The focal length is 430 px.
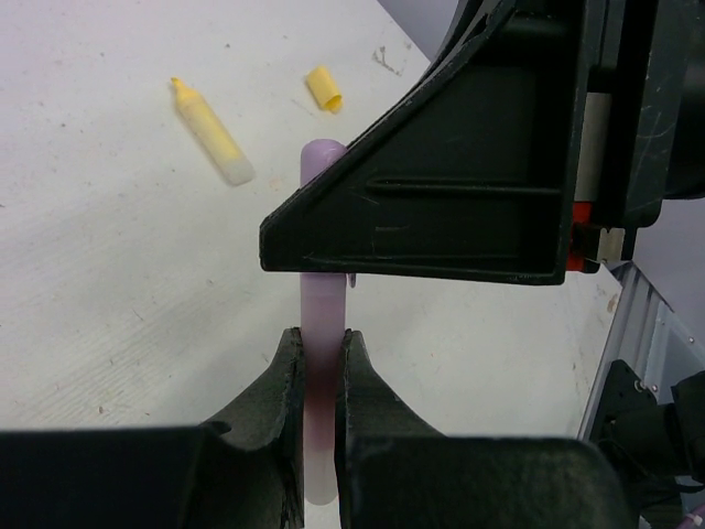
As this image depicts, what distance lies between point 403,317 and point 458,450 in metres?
0.341

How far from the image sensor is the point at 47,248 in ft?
0.839

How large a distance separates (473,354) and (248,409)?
341 mm

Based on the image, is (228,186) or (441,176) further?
(228,186)

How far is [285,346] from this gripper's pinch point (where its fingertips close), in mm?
24

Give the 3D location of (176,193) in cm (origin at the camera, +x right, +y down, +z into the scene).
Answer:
(-13.4, -5.5, 31.3)

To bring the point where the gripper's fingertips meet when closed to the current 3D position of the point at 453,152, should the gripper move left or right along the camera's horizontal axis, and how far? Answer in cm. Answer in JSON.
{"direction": "right", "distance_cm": 3.3}

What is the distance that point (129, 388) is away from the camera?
0.247m

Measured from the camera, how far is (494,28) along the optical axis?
0.331 feet

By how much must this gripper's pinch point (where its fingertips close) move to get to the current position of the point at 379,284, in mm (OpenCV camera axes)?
(26, -10, 228)

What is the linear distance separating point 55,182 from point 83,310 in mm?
89

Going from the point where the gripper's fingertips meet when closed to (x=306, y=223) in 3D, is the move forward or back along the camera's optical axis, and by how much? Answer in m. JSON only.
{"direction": "back", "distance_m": 0.030}

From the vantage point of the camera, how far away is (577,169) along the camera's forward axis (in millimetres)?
118

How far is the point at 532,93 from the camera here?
110mm

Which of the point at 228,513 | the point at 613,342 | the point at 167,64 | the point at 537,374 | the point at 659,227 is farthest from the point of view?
the point at 659,227

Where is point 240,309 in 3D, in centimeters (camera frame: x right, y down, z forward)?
(-8.4, 2.9, 30.2)

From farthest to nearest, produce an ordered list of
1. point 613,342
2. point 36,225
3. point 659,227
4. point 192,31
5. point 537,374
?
point 659,227 → point 613,342 → point 537,374 → point 192,31 → point 36,225

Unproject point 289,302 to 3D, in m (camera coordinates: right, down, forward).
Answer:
(-0.053, 0.026, 0.323)

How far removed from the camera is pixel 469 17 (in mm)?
137

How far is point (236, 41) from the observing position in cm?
41.2

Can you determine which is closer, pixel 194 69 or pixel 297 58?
pixel 194 69

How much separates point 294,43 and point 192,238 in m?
0.270

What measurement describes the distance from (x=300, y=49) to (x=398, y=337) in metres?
0.322

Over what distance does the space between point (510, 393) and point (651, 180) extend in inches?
13.05

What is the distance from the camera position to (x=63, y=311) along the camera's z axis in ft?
0.808

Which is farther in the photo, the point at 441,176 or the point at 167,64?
the point at 167,64

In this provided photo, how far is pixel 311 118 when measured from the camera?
42.0cm
